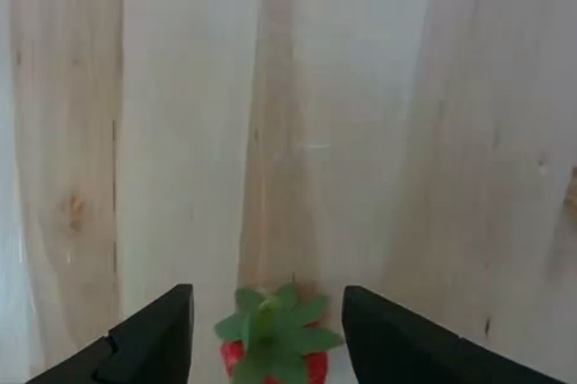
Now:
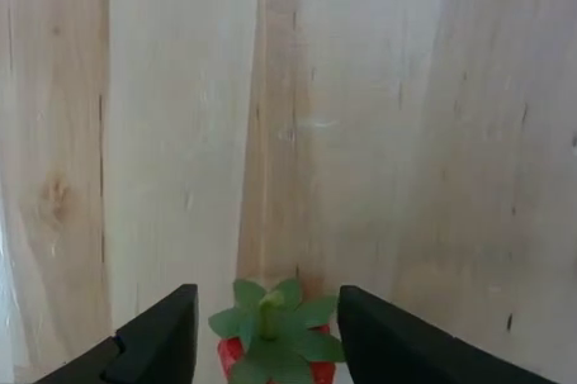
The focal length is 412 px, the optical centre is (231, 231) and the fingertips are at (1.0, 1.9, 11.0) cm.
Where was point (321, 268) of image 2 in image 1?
[314, 274]
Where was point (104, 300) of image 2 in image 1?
[116, 307]
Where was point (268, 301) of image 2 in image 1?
[267, 306]
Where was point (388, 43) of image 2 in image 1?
[375, 73]
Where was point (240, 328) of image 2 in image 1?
[242, 332]
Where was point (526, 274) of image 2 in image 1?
[501, 279]
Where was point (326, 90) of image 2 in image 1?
[318, 116]
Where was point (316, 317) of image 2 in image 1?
[309, 319]
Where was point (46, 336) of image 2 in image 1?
[60, 339]
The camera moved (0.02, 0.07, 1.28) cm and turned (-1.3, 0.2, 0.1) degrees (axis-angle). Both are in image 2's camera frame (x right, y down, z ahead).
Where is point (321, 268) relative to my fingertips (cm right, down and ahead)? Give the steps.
Match in image 1: (314, 274)
Lens distortion: small
Without the rotation = (314, 274) rotated by (1.3, -0.2, -0.1) degrees = (312, 264)
Parallax in x = 312 − 321 = -9 px, too small to triangulate
Depth ≈ 12.9 cm
Right of the camera = (x − centre x) × depth ÷ focal length = (321 − 231) × 12.9 ÷ 412 = 2.8 cm
Down from the camera = (y − centre y) × depth ÷ focal length = (268 − 231) × 12.9 ÷ 412 = 1.2 cm
From the fingertips = (right, down, depth) − fingertips = (2.8, 1.2, 12.9) − (1.0, 1.9, 11.0) = (1.8, -0.7, 1.9) cm
Between the fingers? no
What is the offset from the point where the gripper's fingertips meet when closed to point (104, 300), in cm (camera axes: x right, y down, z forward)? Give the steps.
Match in image 1: (116, 307)
Lens distortion: small, but there's too little parallax to triangulate reliably
Depth ≈ 14.6 cm
Right of the camera = (x − centre x) × depth ÷ focal length = (104 − 231) × 14.6 ÷ 412 = -4.5 cm
Down from the camera = (y − centre y) × depth ÷ focal length = (300 − 231) × 14.6 ÷ 412 = 2.4 cm
From the fingertips = (right, down, depth) − fingertips = (-4.5, 2.4, 14.6) − (1.0, 1.9, 11.0) = (-5.5, 0.5, 3.6) cm
Between the fingers? no
